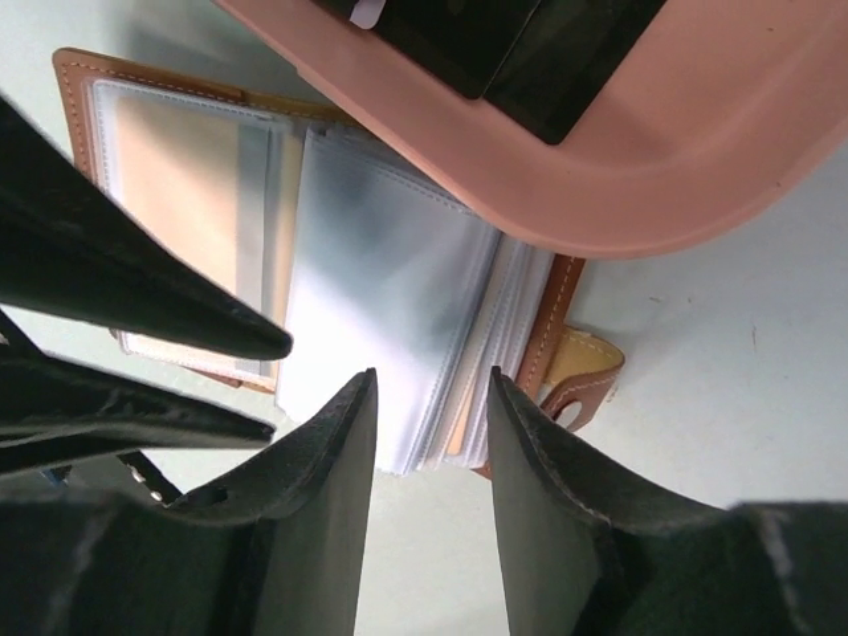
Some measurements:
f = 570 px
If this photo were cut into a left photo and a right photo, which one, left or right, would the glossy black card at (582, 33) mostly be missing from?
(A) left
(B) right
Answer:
A
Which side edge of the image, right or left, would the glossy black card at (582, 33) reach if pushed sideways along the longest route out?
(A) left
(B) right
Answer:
A
